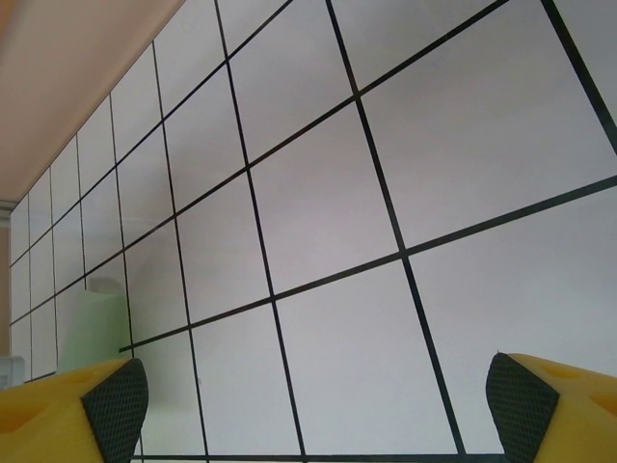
The straight-line distance between the white grid tiles located at <317, 222> and the spot at pixel <479, 368> is 12.1 centimetres.
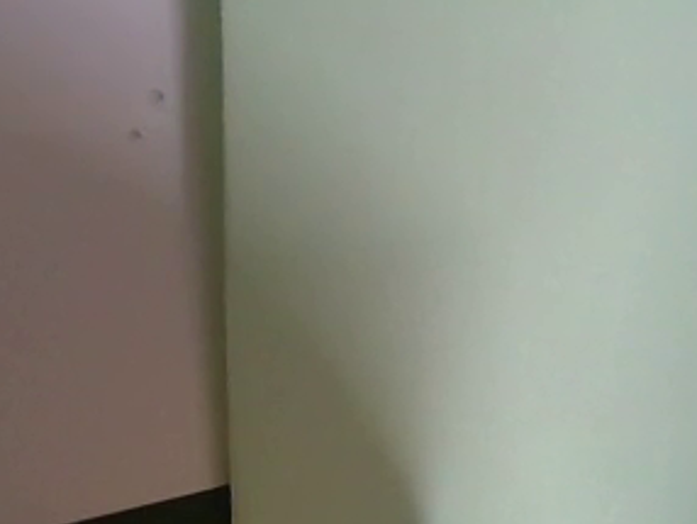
The straight-line distance between the spot at pixel <483, 223> and the spot at pixel <313, 166> is 2.1 centimetres.
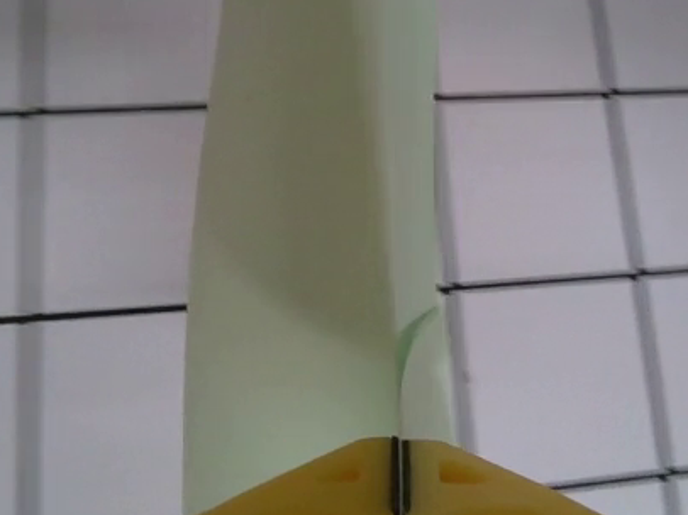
The straight-line distance between the spot at pixel <632, 36> and the spot at pixel <173, 63> is 25.0 centimetres.
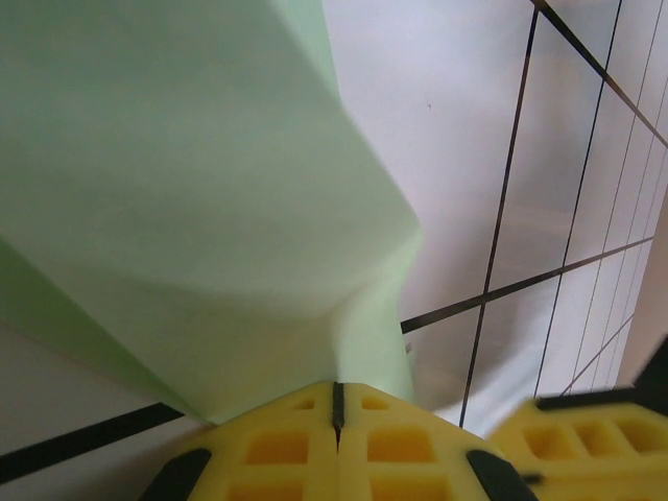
The straight-line distance between the folded paper located at <210, 210> and the spot at pixel <494, 61> is 9.9 centimetres.
